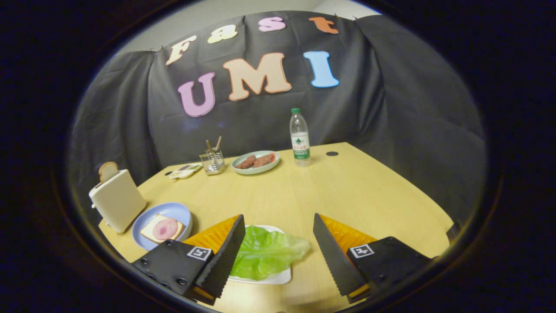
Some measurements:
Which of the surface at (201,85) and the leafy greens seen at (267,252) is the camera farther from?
surface at (201,85)

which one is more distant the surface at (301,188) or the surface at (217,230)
surface at (301,188)

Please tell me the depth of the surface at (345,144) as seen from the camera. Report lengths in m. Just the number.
0.703

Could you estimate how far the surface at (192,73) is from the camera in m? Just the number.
0.663

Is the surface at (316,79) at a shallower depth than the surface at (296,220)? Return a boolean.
False

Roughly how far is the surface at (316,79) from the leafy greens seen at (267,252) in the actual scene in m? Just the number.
0.912

